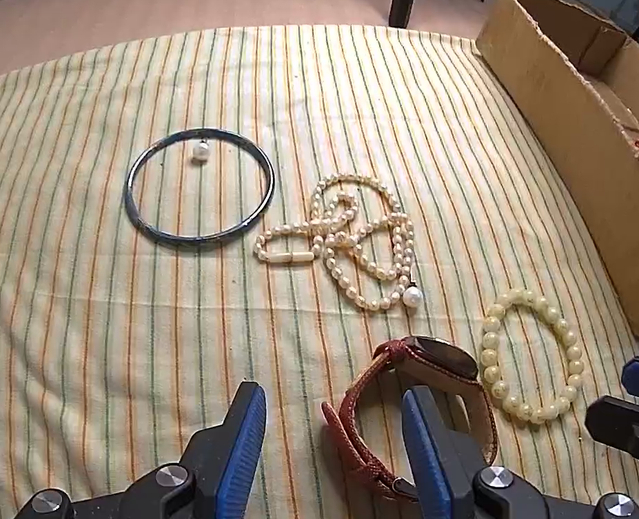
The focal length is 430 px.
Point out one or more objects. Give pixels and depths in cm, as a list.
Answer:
- red-strapped wristwatch (444,355): 14.3 cm

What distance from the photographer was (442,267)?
0.19 metres

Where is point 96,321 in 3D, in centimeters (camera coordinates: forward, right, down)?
(14.9, -8.8, 2.3)

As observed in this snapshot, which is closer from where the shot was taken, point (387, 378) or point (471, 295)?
point (387, 378)

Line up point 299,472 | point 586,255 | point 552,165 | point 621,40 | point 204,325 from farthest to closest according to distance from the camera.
1. point 621,40
2. point 552,165
3. point 586,255
4. point 204,325
5. point 299,472

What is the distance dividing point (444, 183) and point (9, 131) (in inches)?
9.66

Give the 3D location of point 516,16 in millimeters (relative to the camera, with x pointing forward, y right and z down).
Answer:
(231, 131, -166)

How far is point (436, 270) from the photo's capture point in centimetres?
18.5

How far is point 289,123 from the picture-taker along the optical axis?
21.7cm

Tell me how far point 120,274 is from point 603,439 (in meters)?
0.20

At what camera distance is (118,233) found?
0.557 feet

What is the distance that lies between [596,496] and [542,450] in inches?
1.66

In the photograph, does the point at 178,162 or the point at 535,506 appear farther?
the point at 178,162

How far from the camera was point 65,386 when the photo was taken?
13.5cm

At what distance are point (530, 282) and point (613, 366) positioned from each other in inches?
2.58

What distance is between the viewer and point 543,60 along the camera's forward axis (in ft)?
0.71

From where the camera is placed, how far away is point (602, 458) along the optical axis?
15.2 centimetres

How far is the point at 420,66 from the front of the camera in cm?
26.8
